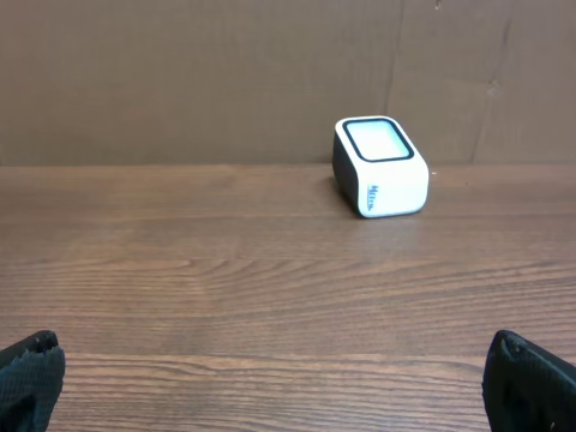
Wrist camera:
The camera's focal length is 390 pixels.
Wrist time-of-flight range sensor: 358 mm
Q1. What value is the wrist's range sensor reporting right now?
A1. The wrist time-of-flight range sensor is reporting 358 mm.

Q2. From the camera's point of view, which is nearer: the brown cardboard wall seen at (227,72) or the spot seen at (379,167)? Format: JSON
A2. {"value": "spot seen at (379,167)"}

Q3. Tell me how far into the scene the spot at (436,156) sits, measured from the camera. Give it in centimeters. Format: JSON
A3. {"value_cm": 63.3}

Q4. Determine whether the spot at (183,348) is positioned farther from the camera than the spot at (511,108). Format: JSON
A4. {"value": false}

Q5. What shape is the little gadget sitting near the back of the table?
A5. It is a boxy, cube-like shape with rounded corners and a sloping face.

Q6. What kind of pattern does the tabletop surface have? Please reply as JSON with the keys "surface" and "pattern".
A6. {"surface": "tabletop", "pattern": "wood grain"}

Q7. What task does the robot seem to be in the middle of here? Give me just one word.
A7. Reaching

